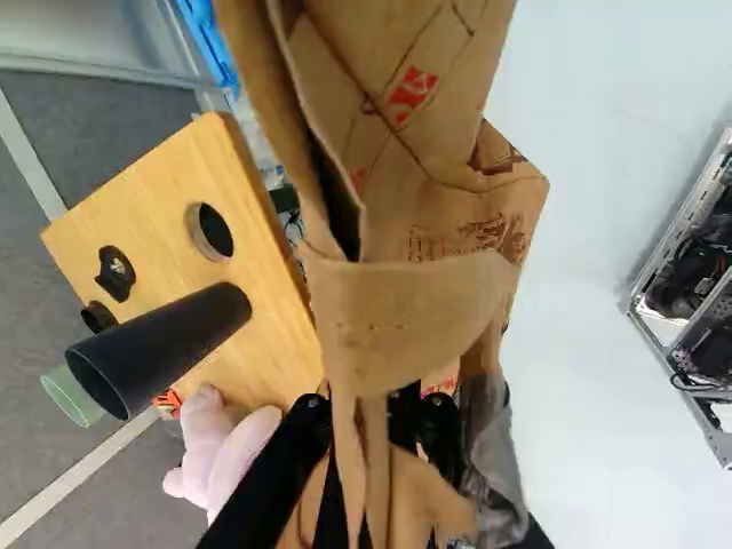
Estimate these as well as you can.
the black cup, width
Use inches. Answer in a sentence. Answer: The width across the black cup works out to 3.0 inches.
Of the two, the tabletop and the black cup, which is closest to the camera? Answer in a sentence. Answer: Between the tabletop and the black cup, the lens is nearest to the black cup.
